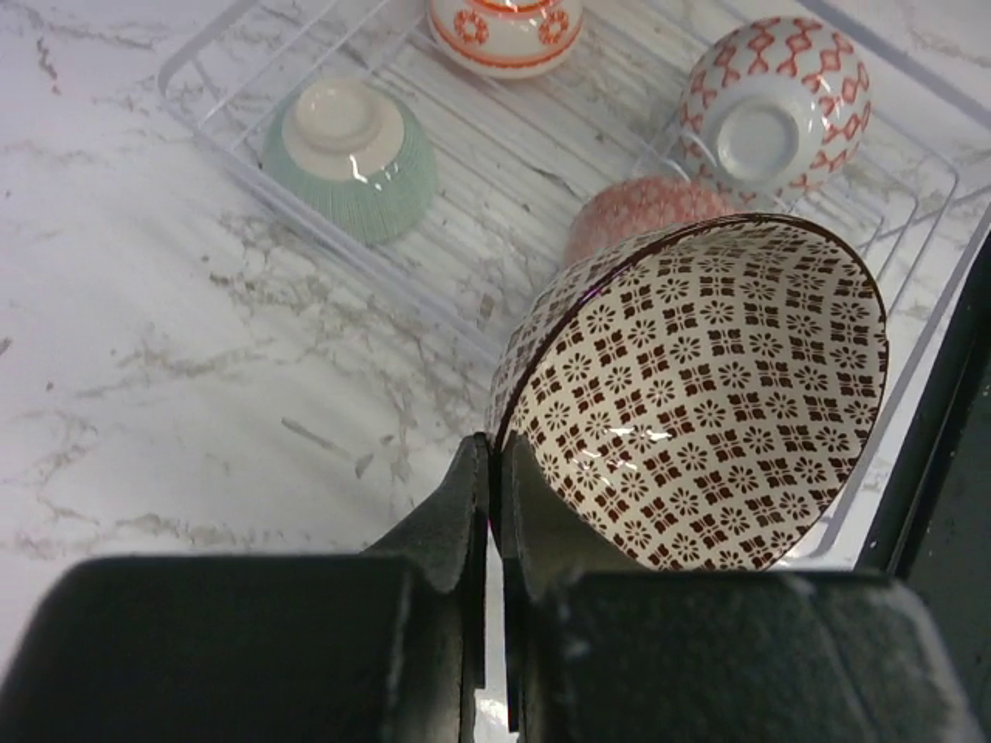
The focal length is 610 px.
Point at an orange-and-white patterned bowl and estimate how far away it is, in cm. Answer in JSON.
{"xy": [493, 37], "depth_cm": 40.1}
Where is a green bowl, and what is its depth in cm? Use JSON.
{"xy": [377, 208], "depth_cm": 36.4}
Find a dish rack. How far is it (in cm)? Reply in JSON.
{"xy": [528, 147], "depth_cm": 44.6}
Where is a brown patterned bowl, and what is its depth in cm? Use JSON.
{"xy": [689, 383], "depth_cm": 19.1}
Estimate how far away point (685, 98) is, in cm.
38.8
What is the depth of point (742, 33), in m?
0.37
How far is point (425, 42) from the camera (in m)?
0.46
